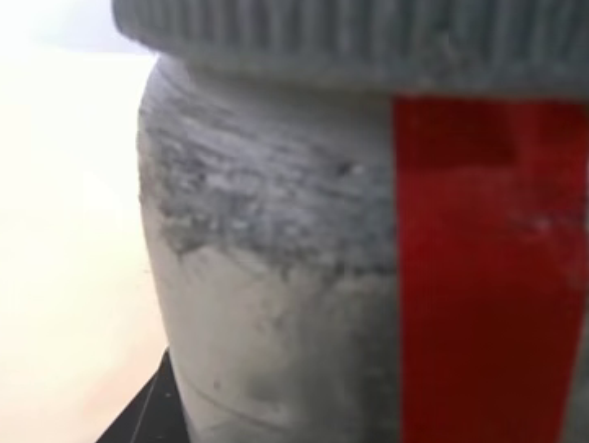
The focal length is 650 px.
Pixel column 415, row 58 and pixel column 540, row 129: distance (meters)?
=> Approximately 0.011 m.
Let me know the depth of pixel column 439, row 102. Measure in meters.
=> Approximately 0.049 m.
Camera distance of pixel column 478, row 224 (meters)?
=> Approximately 0.051 m.
Determine the distance from pixel column 513, row 291 to pixel column 478, row 224. Measure in meters.
=> Approximately 0.006 m.
For this image, determine the depth of pixel column 513, row 291. Measure in meters.
=> Approximately 0.052 m.
Guess how far pixel column 500, row 265 is from the lens. Measure in meters.
=> Approximately 0.051 m.
